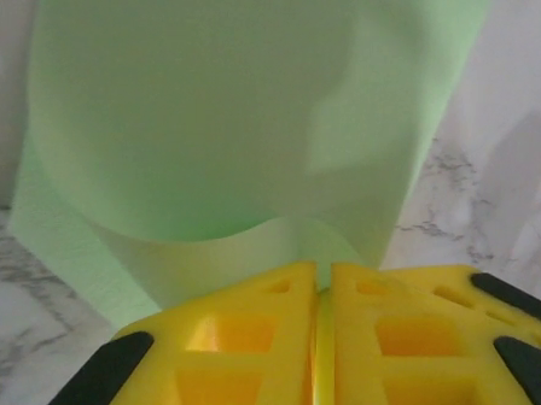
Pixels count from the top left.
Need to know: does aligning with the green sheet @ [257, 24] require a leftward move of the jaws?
yes
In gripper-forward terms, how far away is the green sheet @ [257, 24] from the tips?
1.4 cm more.
